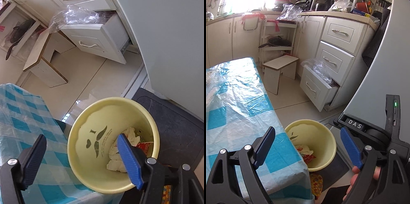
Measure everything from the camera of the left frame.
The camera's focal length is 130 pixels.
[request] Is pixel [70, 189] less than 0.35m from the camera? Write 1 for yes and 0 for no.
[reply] 1
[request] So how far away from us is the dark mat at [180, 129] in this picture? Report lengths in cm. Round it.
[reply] 40
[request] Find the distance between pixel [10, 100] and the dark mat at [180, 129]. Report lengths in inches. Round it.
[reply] 25
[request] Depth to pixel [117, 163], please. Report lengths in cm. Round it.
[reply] 38
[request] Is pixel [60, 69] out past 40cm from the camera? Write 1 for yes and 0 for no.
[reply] 1
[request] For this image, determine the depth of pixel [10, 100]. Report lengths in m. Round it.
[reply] 0.37
